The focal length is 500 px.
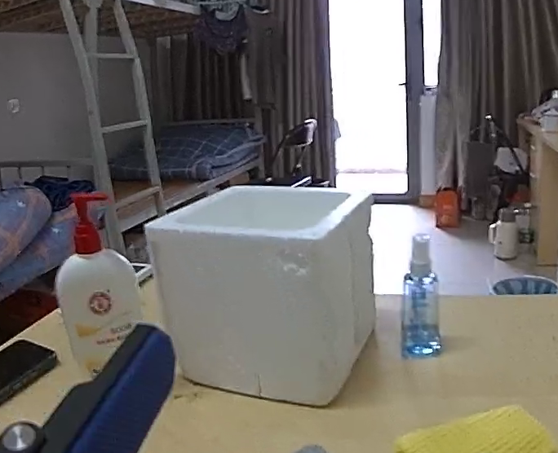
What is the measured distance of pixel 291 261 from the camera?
1.265 feet

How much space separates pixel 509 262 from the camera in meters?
2.496

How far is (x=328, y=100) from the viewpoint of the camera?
3741 millimetres

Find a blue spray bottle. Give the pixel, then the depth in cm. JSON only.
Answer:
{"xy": [422, 306], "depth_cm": 47.1}

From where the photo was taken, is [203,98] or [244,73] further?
[203,98]

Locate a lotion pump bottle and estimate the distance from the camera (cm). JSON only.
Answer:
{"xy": [97, 297], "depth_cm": 42.3}

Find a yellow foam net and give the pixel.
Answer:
[475, 445]

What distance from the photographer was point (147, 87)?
385.6 cm

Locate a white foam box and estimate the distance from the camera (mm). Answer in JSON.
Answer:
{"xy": [265, 291], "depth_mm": 403}

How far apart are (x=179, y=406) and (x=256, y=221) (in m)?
0.224

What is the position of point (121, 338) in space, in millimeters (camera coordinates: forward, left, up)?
(442, 149, -104)

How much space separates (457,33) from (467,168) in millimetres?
985

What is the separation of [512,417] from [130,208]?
2.027m

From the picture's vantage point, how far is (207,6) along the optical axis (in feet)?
9.229

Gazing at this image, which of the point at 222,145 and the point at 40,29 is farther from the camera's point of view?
the point at 222,145

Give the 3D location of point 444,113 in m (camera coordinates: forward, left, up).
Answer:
(3.405, -1.181, 0.816)

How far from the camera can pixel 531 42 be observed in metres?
3.030

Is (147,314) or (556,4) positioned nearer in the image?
(147,314)

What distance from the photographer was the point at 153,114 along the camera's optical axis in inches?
155.38

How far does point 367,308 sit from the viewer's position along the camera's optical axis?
0.512 metres

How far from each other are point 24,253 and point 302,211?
137.2cm
